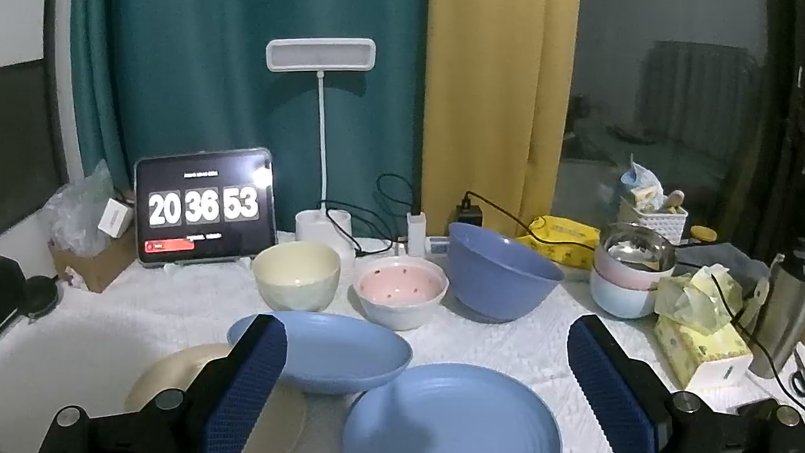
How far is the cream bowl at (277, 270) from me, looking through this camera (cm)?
53.1 centimeters
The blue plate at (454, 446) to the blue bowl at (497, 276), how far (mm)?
191 millimeters
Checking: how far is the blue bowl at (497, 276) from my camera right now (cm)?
43.3 centimeters
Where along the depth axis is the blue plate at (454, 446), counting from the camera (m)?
0.315 meters
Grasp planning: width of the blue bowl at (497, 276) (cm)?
12.7 centimeters
